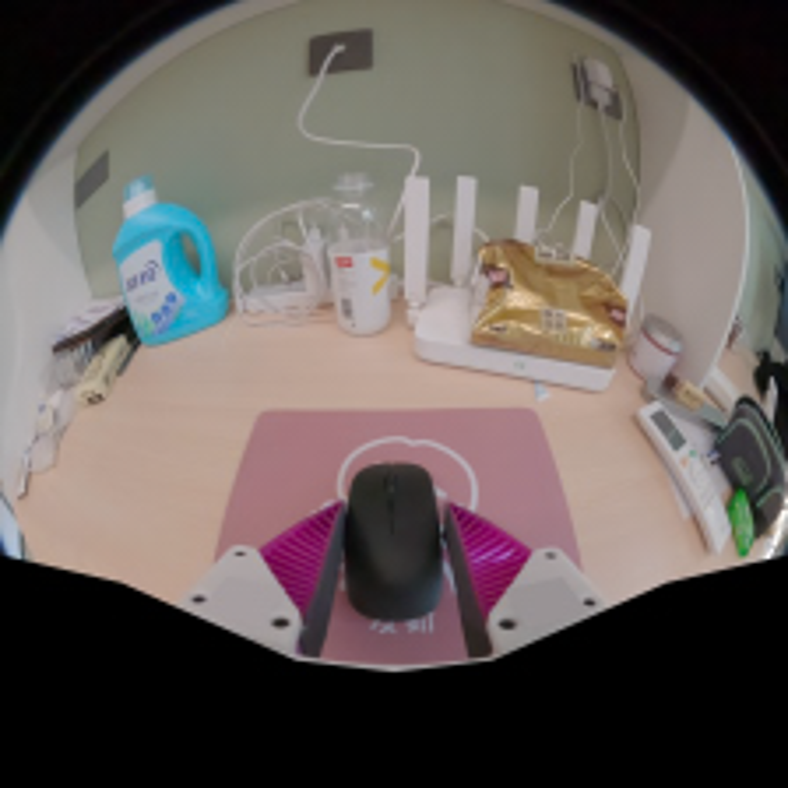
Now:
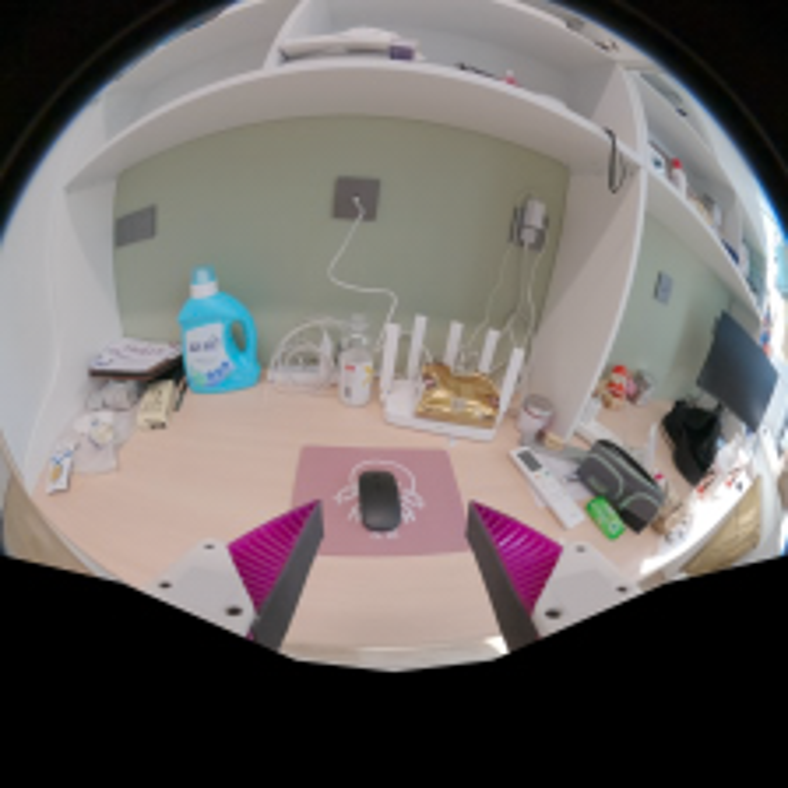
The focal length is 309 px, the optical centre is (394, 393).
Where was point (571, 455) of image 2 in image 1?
[706, 419]
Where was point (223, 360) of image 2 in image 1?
[167, 292]
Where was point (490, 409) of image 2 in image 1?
[610, 330]
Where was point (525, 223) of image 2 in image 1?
[592, 81]
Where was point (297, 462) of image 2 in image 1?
[244, 445]
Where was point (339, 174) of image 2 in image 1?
[314, 34]
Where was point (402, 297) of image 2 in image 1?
[432, 160]
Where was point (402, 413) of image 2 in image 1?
[449, 340]
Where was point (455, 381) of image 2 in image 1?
[544, 276]
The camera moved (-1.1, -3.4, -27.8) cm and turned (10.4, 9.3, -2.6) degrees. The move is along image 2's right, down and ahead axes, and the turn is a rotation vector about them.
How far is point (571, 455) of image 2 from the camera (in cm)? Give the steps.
Match in image 1: (706, 419)
Lens distortion: too large to triangulate
Depth by eye: about 54.4 cm
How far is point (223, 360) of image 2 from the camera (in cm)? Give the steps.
Match in image 1: (167, 292)
Lens distortion: too large to triangulate
Depth by eye: about 57.8 cm
